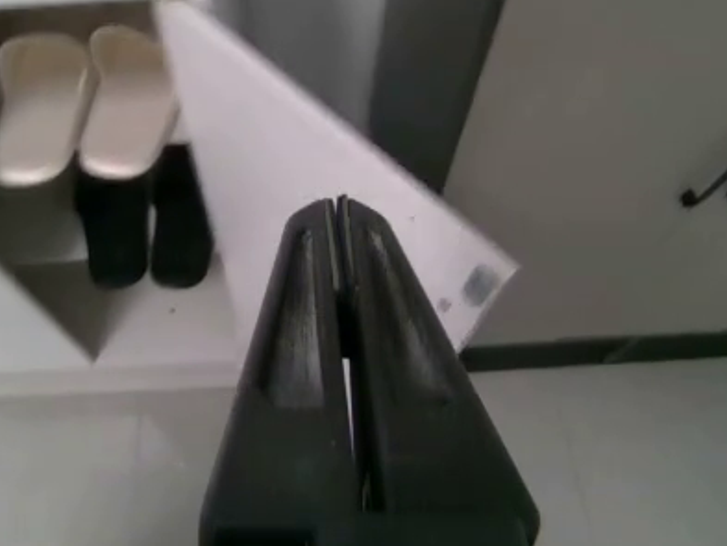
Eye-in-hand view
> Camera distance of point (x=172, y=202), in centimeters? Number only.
74.3
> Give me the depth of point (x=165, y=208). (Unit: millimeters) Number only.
745
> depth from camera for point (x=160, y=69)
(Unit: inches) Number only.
22.6
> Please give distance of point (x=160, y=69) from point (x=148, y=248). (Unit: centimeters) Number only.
27.3
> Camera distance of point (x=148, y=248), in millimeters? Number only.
771
